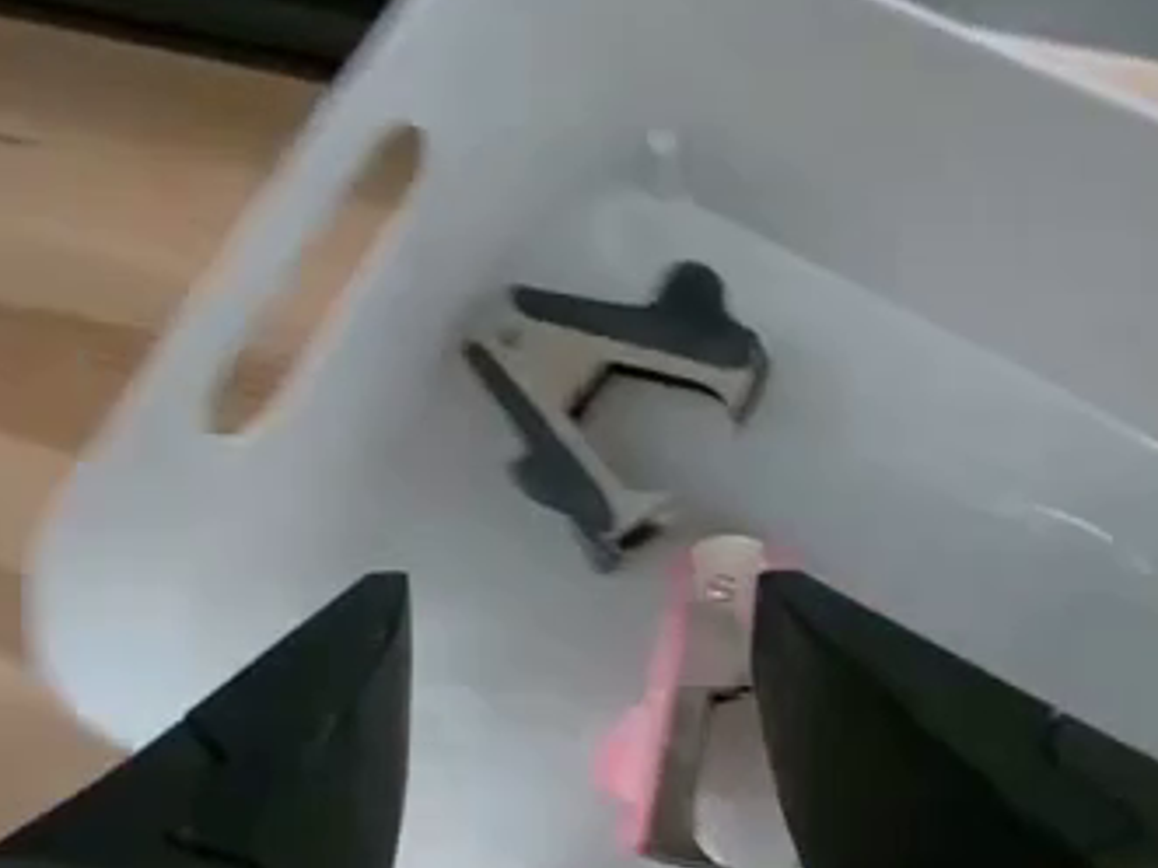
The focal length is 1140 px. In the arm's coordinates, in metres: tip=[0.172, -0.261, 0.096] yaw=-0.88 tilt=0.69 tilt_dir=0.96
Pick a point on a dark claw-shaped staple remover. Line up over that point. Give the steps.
Dark claw-shaped staple remover: at (673, 327)
Spot straight below the gripper: (663, 678)
Gap right in the image ~ 0.005 m
Gap up in the image ~ 0.059 m
Image right, in the arm's axes = (cos(yaw), sin(yaw)) = (cos(-0.88), sin(-0.88)) = (0.637, -0.771)
Image up, in the arm's axes = (-sin(yaw), cos(yaw)) = (0.771, 0.637)
Move = gap right * image right + gap up * image up = 0.005 * (0.637, -0.771) + 0.059 * (0.771, 0.637) = (0.049, 0.034) m
Goal = tip + move = (0.172, -0.261) + (0.049, 0.034) = (0.221, -0.227) m
Length of the move = sqrt(0.049**2 + 0.034**2) = 0.060 m
Already lined up (within 0.02 m)? 0.060 >= 0.02, so no
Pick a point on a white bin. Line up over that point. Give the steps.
White bin: at (995, 208)
Spot straight below the gripper: (663, 678)
Gap right in the image ~ 0.055 m
Gap up in the image ~ 0.066 m
Image right, in the arm's axes = (cos(yaw), sin(yaw)) = (cos(-0.88), sin(-0.88)) = (0.637, -0.771)
Image up, in the arm's axes = (-sin(yaw), cos(yaw)) = (0.771, 0.637)
Move = gap right * image right + gap up * image up = 0.055 * (0.637, -0.771) + 0.066 * (0.771, 0.637) = (0.086, 0.000) m
Goal = tip + move = (0.172, -0.261) + (0.086, 0.000) = (0.258, -0.261) m
Length of the move = sqrt(0.086**2 + 0.000**2) = 0.086 m
Already lined up (within 0.02 m)? 0.086 >= 0.02, so no
